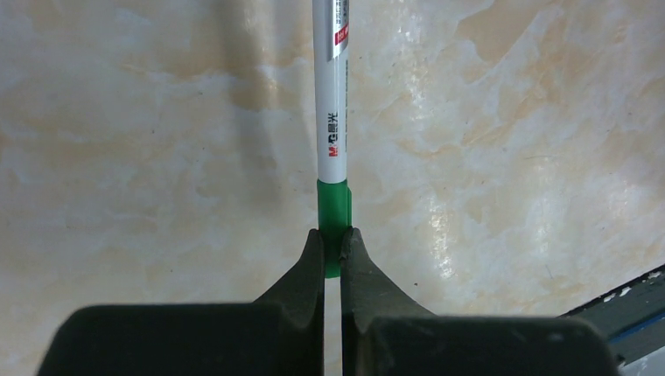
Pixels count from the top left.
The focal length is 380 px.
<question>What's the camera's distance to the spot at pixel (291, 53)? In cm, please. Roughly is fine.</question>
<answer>Around 15 centimeters.</answer>
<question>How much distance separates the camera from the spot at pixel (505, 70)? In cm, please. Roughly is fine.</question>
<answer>Around 19 centimeters.</answer>
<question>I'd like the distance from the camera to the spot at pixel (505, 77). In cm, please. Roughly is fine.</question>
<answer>Around 19 centimeters.</answer>
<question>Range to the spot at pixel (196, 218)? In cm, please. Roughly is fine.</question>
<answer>Around 17 centimeters.</answer>
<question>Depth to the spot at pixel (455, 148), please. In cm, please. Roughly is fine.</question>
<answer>Around 20 centimeters.</answer>
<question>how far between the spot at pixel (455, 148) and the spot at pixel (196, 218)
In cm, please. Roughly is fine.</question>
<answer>Around 13 centimeters.</answer>
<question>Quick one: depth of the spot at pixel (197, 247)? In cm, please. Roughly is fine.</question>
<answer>Around 18 centimeters.</answer>
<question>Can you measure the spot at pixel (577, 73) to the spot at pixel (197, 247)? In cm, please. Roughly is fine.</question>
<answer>Around 22 centimeters.</answer>
